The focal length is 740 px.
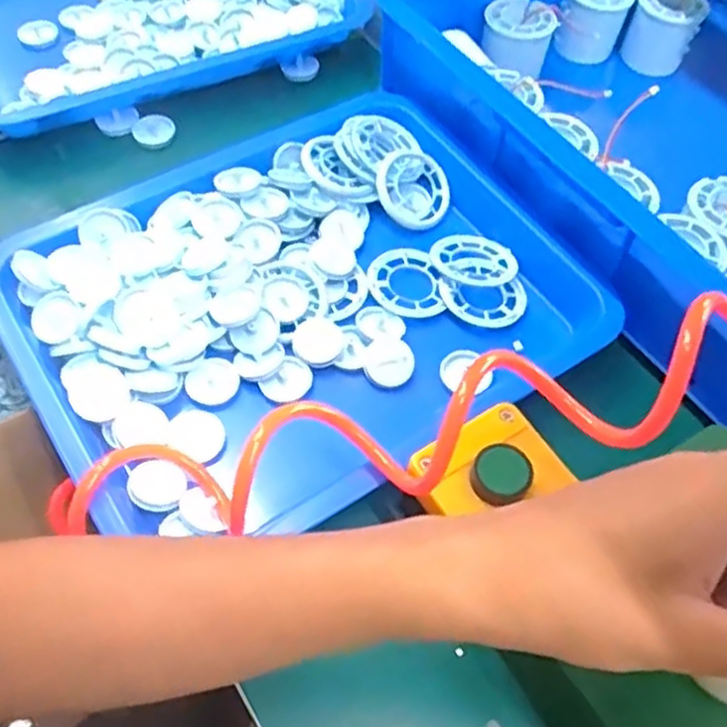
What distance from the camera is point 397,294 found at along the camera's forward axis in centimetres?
48.3

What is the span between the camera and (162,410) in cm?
43.2

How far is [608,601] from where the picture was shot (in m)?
0.239

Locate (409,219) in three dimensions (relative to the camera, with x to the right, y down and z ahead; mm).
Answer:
(32, -101, 521)

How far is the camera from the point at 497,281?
49.1cm

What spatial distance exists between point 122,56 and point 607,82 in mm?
414

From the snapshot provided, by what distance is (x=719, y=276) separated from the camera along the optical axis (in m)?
0.446

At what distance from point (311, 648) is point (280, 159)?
13.82 inches

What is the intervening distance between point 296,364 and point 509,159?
205 millimetres

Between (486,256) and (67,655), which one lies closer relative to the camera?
(67,655)

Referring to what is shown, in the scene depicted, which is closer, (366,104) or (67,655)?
(67,655)

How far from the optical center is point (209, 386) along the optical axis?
1.437 ft

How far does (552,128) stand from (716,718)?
1.186 feet

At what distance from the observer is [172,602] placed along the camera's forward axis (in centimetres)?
27.4

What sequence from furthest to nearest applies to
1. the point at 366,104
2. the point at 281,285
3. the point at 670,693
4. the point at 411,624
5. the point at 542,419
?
the point at 366,104 → the point at 281,285 → the point at 542,419 → the point at 670,693 → the point at 411,624

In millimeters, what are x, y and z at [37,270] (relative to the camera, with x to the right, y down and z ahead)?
(-200, -57, 450)

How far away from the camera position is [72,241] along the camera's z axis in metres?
0.468

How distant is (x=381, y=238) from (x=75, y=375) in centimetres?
22.1

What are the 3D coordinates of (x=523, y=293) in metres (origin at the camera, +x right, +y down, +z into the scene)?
(0.106, -0.046, 0.490)

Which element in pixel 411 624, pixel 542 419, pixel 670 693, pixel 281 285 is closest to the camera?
pixel 411 624

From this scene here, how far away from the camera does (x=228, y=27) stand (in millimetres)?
617

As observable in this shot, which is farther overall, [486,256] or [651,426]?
[486,256]

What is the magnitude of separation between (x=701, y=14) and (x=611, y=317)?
1.053 feet
